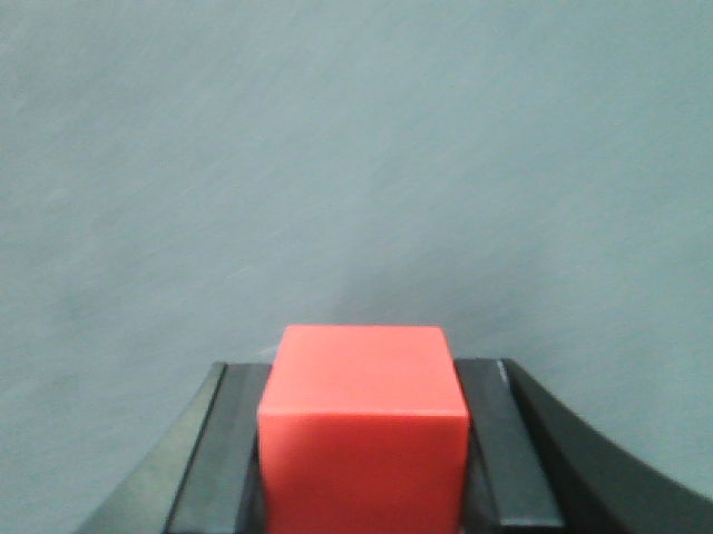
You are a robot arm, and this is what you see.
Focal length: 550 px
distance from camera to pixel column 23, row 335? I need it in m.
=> 0.252
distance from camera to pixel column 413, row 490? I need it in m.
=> 0.091
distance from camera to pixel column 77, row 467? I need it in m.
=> 0.225
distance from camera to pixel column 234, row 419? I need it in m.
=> 0.093
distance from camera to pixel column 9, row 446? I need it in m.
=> 0.232
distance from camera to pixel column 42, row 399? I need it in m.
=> 0.239
